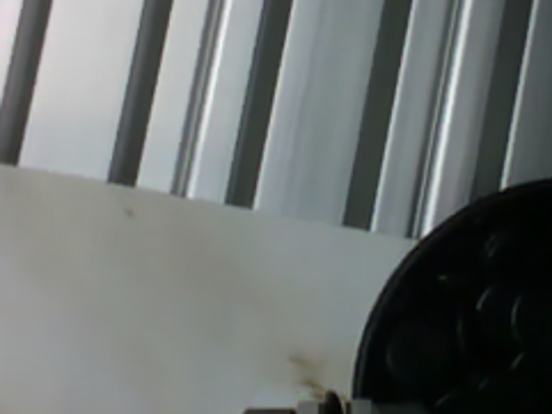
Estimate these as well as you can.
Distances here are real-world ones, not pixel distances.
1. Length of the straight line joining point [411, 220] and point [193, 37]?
roughly 9.5cm
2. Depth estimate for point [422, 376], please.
roughly 29.3cm
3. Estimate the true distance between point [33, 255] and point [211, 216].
roughly 5.8cm
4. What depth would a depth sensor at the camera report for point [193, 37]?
roughly 34.5cm
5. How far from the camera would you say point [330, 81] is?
roughly 34.3cm
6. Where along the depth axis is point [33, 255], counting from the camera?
roughly 34.2cm
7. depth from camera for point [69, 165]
roughly 34.3cm
